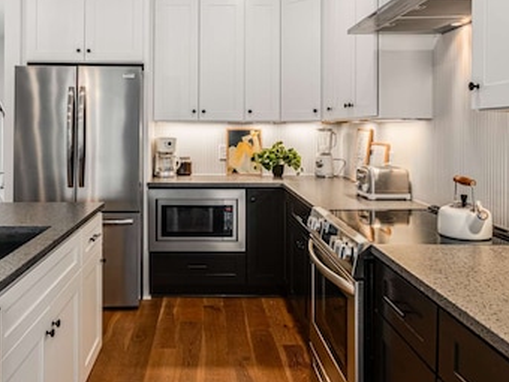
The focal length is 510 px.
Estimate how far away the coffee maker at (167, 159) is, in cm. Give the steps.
Opposite edges: (165, 136), (165, 177)
Real span ≈ 34.4 cm
Apparent span = 177 - 136 = 41 px
Depth = focal length * real span / apparent span = 510 * 34.4 / 41 = 427.9 cm
